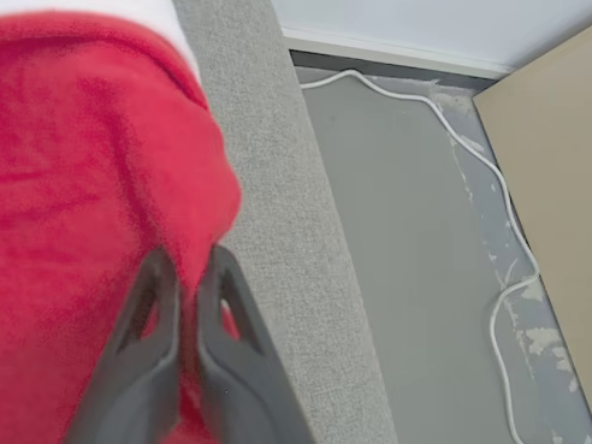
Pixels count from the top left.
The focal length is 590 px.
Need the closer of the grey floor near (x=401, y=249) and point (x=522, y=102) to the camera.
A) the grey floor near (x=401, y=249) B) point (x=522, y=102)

A

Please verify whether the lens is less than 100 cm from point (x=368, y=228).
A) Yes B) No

A

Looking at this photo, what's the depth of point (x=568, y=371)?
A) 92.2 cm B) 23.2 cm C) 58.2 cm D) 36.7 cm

A

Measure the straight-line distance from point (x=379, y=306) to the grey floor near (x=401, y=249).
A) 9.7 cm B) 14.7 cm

A

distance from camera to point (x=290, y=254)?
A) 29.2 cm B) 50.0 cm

A

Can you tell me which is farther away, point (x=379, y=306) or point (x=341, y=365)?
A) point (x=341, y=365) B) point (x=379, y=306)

B

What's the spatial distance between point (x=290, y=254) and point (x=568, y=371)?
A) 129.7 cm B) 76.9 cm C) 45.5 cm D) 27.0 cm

B

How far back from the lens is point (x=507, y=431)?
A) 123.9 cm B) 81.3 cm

B

